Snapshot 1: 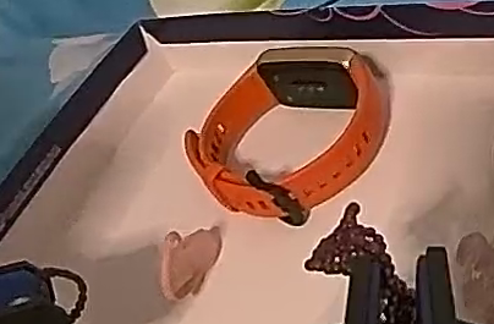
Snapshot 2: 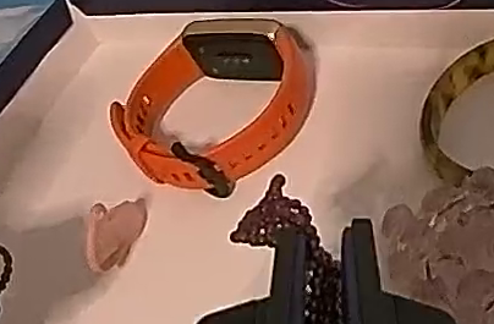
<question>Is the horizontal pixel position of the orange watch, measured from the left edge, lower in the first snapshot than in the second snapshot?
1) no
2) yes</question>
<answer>1) no</answer>
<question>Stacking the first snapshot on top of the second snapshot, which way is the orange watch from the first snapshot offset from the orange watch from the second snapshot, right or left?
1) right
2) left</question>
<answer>1) right</answer>
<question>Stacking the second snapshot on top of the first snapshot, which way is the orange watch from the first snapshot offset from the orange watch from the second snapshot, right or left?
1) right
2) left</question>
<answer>1) right</answer>
